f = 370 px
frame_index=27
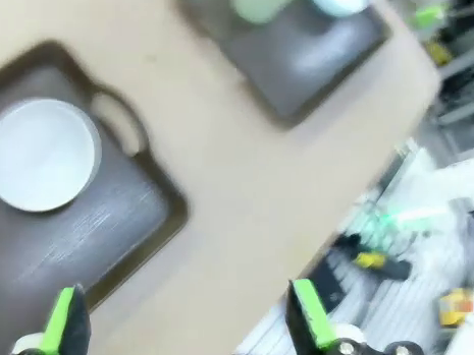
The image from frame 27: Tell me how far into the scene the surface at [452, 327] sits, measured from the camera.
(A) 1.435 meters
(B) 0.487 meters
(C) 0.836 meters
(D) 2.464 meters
(C) 0.836 meters
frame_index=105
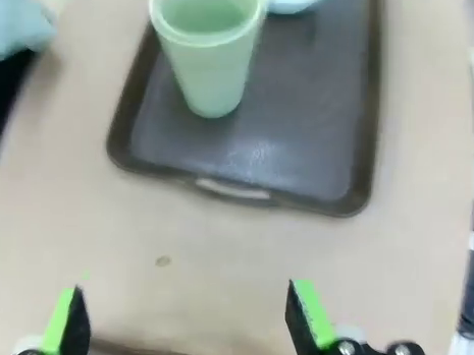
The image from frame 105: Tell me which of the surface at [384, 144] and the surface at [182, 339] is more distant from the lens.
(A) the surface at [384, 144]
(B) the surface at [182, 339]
(A) the surface at [384, 144]
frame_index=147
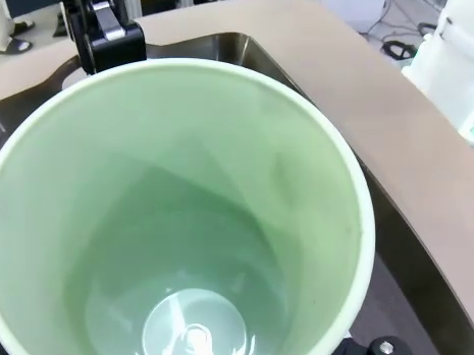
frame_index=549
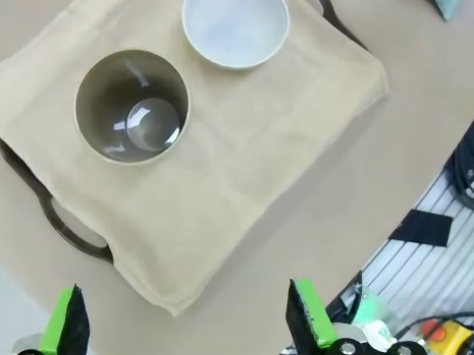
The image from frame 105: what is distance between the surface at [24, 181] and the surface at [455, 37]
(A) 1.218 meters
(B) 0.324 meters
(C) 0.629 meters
(C) 0.629 meters
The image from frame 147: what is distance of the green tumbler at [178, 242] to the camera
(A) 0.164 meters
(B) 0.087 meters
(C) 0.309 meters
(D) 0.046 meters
(A) 0.164 meters
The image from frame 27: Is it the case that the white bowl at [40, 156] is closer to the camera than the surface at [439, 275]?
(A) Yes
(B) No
(A) Yes
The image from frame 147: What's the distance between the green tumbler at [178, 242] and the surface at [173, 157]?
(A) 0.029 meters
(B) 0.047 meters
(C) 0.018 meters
(B) 0.047 meters
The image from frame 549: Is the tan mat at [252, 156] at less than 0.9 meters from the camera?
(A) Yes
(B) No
(A) Yes
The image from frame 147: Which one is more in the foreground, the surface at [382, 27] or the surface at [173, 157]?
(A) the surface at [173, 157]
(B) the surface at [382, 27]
(A) the surface at [173, 157]
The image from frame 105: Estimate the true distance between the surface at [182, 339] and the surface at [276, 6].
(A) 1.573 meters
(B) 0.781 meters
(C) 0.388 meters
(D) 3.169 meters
(C) 0.388 meters
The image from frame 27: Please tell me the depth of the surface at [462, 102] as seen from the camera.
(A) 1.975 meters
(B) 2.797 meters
(A) 1.975 meters
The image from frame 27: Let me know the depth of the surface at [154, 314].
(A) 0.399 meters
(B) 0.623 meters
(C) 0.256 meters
(A) 0.399 meters
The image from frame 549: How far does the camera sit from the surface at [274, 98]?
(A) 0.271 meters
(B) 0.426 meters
(B) 0.426 meters
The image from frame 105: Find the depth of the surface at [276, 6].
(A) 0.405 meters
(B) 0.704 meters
(A) 0.405 meters
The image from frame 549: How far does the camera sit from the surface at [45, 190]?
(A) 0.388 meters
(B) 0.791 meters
(A) 0.388 meters
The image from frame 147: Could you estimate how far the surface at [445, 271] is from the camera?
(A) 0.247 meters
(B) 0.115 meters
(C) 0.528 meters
(A) 0.247 meters
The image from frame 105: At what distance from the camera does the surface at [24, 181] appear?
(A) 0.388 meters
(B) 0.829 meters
(A) 0.388 meters
